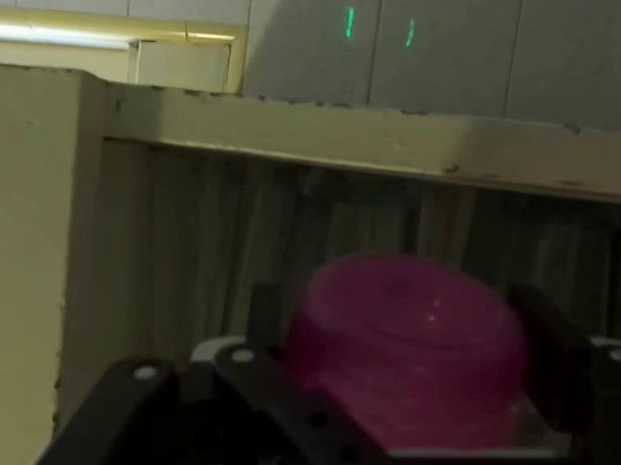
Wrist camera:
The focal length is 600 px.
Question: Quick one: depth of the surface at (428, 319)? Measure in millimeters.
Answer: 133mm

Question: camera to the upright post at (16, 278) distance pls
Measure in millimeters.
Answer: 217mm

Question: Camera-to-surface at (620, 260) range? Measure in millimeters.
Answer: 442mm

